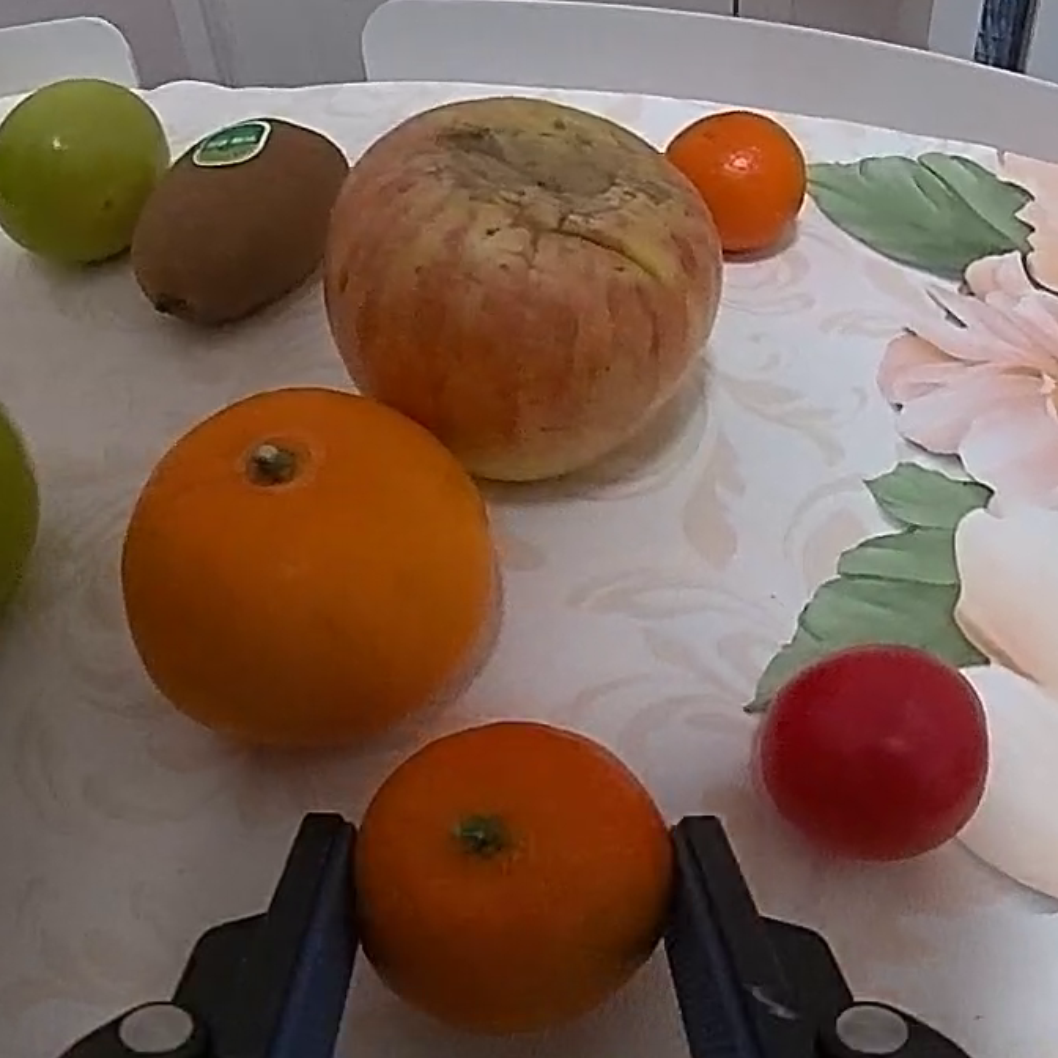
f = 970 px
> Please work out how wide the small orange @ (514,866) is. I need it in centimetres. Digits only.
3.5
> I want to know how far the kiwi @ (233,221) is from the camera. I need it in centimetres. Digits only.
20.1
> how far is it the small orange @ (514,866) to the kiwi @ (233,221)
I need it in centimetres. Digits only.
16.6
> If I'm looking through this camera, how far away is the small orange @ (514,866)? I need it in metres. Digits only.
0.099
